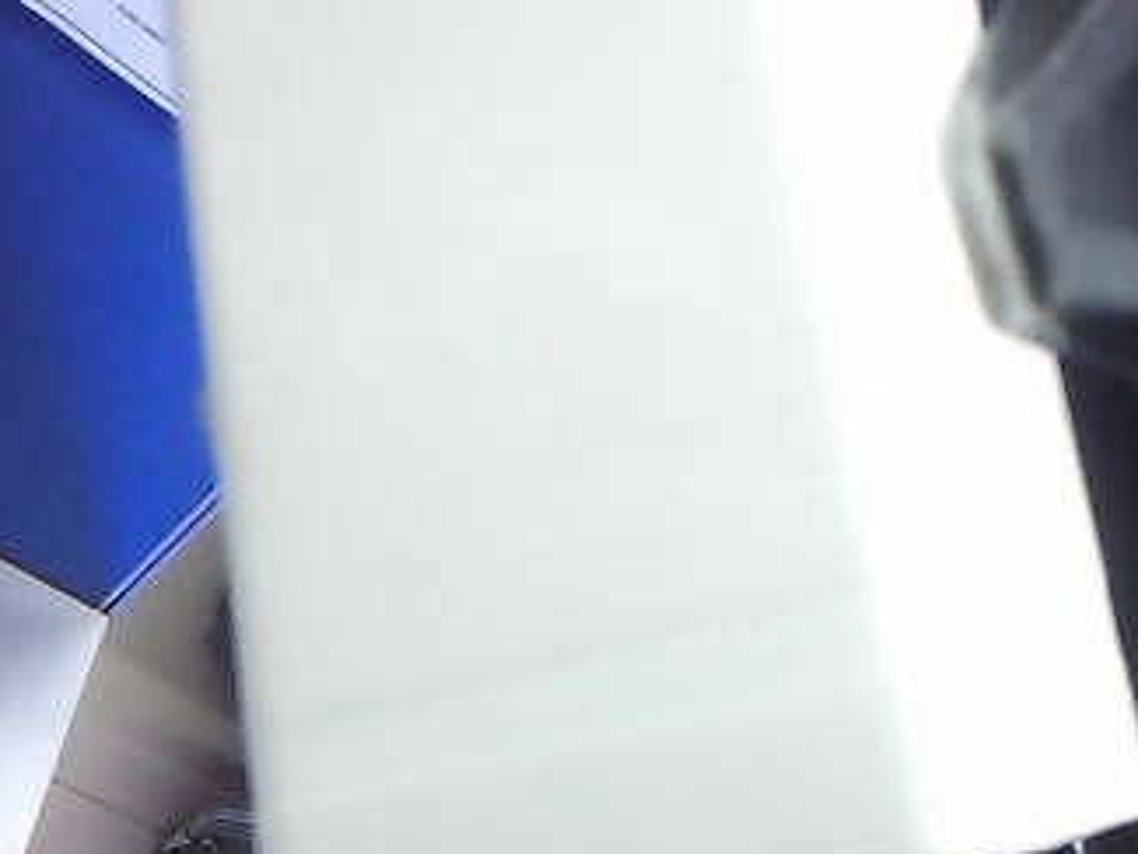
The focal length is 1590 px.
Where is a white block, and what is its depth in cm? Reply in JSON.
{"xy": [674, 579], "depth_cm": 7.3}
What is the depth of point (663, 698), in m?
0.073
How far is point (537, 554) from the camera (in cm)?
7.6
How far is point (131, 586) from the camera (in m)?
0.761
